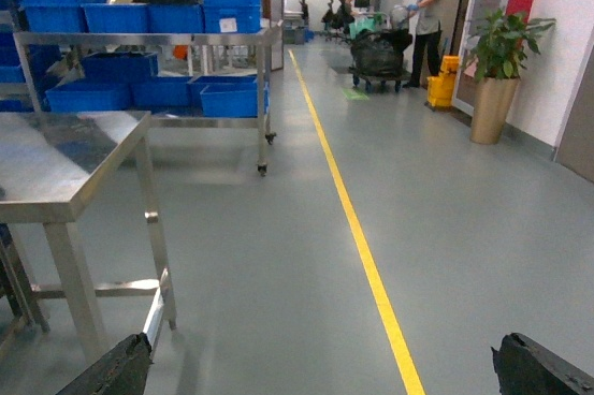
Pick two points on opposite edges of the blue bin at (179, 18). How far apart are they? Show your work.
Real size ~ 32.8 cm
Edge pixels: (149, 18), (203, 18)
Size in the image = 203 - 149 = 54 px
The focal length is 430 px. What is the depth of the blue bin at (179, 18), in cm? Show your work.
Depth = focal length * real size / size in the image = 430 * 32.8 / 54 = 261.2 cm
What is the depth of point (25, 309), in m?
1.540
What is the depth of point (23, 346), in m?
1.523
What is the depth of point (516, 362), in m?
0.094
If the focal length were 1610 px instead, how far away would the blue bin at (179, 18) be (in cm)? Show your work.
Depth = focal length * real size / size in the image = 1610 * 32.8 / 54 = 977.9 cm
